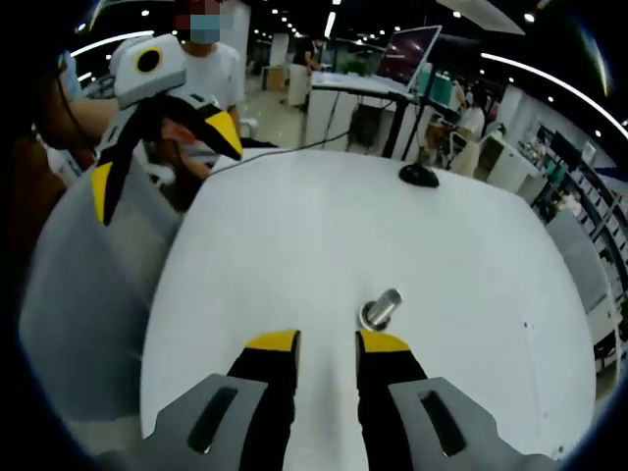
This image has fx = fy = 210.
Input: How far away does the bolt at (382, 307) sit from the point where this was shot?
Output: The z-distance from the camera to the bolt at (382, 307) is 18.0 centimeters.
Input: Roughly how far is the spot at pixel (213, 175) from the bolt at (382, 307) in the actual scene?
Output: Between the spot at pixel (213, 175) and the bolt at (382, 307), the distance is 39.4 centimeters.
Input: distance camera the spot at pixel (155, 332)
Output: The spot at pixel (155, 332) lies at roughly 17.2 centimeters from the camera.
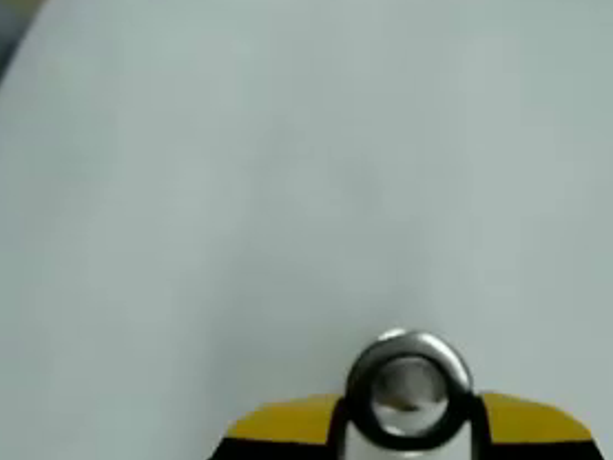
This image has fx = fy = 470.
Input: How far away does the washer at (406, 392) sit from the point where this was shot?
Output: The z-distance from the camera to the washer at (406, 392) is 12.7 centimeters.
Input: Roughly how far is the washer at (406, 392) from the spot at pixel (65, 304) in the actual scene?
Output: Between the washer at (406, 392) and the spot at pixel (65, 304), the distance is 17.4 centimeters.
Input: distance camera the spot at pixel (21, 164)
Output: The spot at pixel (21, 164) lies at roughly 23.7 centimeters from the camera.
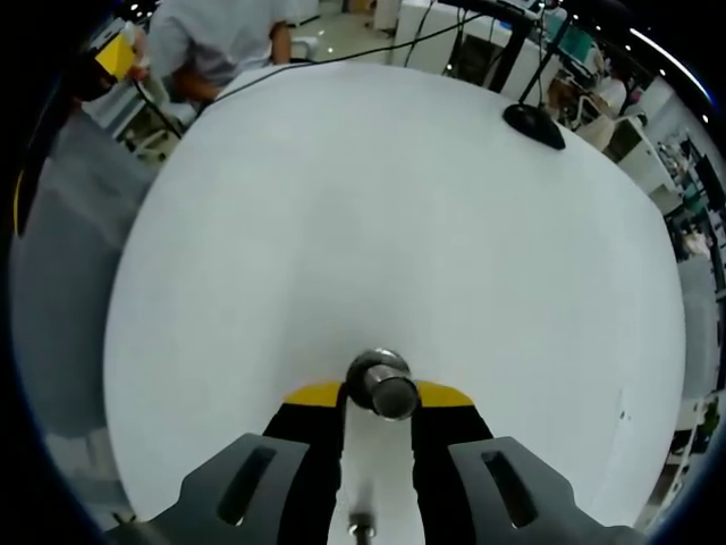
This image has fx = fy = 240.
Input: How far away does the large bolt at (385, 387) sit from the point where this was shot?
Output: The z-distance from the camera to the large bolt at (385, 387) is 7.4 centimeters.
Input: Roughly how far is the large bolt at (385, 387) from the spot at pixel (315, 392) in the actual scene?
Output: Between the large bolt at (385, 387) and the spot at pixel (315, 392), the distance is 3.4 centimeters.
Input: distance camera the spot at pixel (178, 383)
Output: The spot at pixel (178, 383) lies at roughly 12.2 centimeters from the camera.
